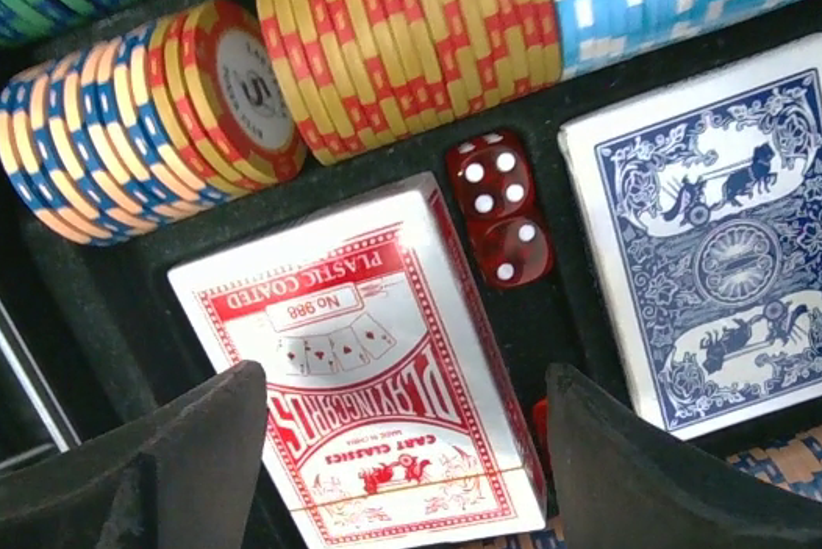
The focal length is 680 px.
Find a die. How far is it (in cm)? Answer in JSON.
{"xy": [488, 166], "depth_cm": 15.8}
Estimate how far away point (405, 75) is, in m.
0.131
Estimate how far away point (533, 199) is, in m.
0.164
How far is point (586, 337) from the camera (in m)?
0.180
